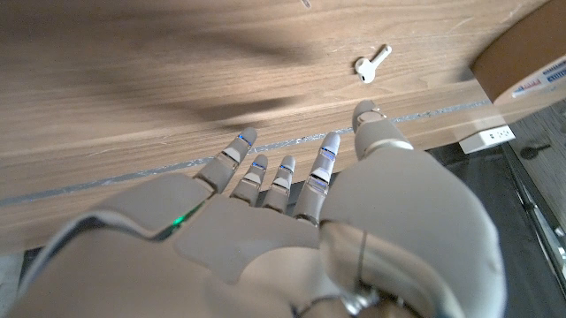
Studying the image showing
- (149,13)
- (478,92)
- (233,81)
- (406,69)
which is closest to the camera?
(149,13)

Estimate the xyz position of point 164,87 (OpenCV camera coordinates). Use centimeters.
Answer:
(-9.1, -5.4, 14.8)

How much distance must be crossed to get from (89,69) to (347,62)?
18.7cm

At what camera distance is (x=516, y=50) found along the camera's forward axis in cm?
20.0

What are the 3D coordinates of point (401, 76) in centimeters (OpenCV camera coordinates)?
(13.0, -9.4, 22.2)

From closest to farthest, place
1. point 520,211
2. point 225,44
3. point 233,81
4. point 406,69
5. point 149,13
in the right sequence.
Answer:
point 149,13
point 225,44
point 233,81
point 406,69
point 520,211

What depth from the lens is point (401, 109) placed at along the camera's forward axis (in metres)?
0.306

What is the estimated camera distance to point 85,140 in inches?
6.85

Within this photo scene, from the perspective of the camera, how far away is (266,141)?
0.899 feet

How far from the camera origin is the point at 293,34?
13.8 centimetres

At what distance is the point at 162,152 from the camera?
0.739 feet

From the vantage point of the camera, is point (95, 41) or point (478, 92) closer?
point (95, 41)

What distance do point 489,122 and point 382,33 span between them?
0.622 m

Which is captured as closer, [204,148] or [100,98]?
[100,98]

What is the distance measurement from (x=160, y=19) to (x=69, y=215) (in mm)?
374

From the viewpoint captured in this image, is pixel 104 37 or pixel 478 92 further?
pixel 478 92

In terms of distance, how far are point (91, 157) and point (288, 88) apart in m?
0.208

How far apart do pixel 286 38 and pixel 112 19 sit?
0.098m

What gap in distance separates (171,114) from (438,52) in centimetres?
26.8

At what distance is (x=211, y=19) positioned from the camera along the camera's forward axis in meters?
0.115

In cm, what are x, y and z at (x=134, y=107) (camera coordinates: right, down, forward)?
(-12.1, -4.3, 15.7)

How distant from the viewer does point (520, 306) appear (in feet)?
1.936

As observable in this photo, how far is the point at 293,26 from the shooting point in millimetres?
133
